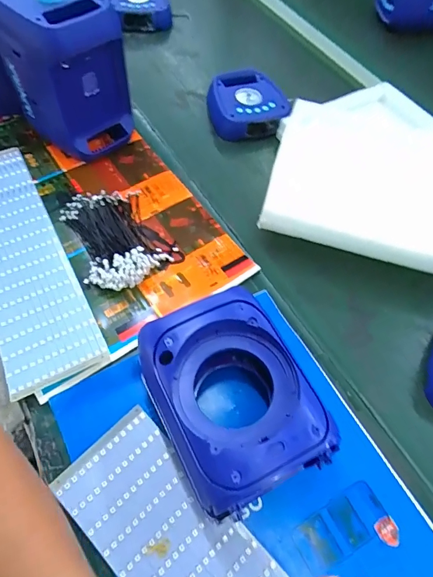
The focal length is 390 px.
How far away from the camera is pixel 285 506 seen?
0.472 meters

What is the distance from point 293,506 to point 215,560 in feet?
0.356

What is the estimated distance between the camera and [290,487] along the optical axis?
1.576 feet

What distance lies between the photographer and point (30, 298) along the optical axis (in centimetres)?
57.9

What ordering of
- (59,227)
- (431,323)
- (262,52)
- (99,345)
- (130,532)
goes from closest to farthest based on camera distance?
1. (130,532)
2. (99,345)
3. (431,323)
4. (59,227)
5. (262,52)

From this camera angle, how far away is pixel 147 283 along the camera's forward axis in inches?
23.84

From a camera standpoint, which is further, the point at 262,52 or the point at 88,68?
the point at 262,52

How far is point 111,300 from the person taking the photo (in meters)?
0.589

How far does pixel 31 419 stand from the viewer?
502mm

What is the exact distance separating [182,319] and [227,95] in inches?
20.63

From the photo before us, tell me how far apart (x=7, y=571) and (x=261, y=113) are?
74.7cm

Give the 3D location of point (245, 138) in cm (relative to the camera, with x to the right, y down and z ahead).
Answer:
(5.9, -30.0, 78.3)

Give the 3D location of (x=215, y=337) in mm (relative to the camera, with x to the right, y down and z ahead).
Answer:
(-1, 60, 478)

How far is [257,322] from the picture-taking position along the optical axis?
0.481 metres

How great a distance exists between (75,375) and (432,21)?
1.097 metres

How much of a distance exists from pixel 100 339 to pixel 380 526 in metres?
0.419

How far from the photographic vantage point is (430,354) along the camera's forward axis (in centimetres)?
56.7

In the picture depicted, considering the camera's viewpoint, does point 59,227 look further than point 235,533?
Yes

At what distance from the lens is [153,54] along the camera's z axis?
2.993 feet

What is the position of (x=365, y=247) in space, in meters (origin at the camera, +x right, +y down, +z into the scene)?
(0.216, -0.059, 0.572)

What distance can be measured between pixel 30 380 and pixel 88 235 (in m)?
0.239

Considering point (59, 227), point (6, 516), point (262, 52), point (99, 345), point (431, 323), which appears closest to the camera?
point (6, 516)

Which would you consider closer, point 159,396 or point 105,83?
point 159,396
